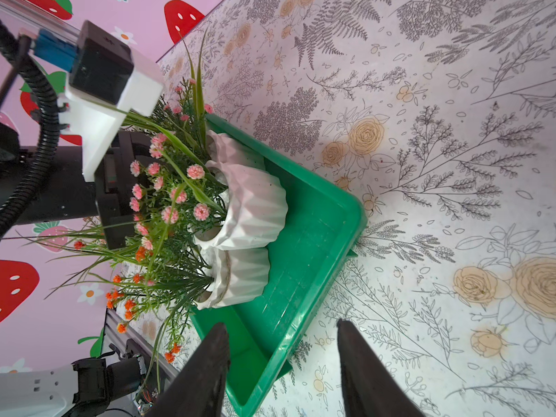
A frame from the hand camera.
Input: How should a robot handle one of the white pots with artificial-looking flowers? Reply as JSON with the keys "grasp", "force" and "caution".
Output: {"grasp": "hold the white pot by its sides", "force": "gentle but firm", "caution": "avoid pulling on or crushing the flowers and leaves"}
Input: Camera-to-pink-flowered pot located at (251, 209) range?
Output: ~22.4 centimetres
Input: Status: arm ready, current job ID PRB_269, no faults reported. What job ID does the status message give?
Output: The current job ID is PRB_269.
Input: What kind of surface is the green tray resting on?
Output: A pale cloth with a botanical print
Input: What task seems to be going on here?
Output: A robot seems to be putting potted flowers into a green tray or taking them out of it.
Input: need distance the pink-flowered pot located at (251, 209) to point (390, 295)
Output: ~15.4 centimetres
